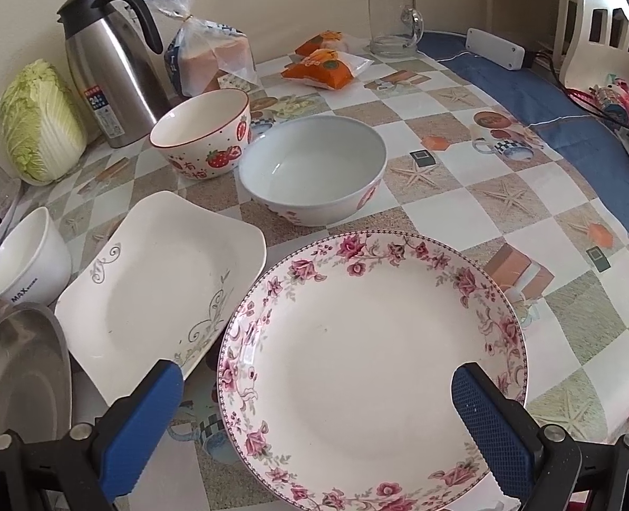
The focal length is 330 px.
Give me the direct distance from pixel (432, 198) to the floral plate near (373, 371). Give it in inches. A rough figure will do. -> 6 inches
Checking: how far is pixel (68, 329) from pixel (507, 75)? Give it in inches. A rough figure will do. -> 26 inches
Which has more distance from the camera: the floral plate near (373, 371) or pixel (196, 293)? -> pixel (196, 293)
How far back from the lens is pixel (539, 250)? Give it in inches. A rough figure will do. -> 9 inches
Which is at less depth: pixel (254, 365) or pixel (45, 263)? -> pixel (254, 365)
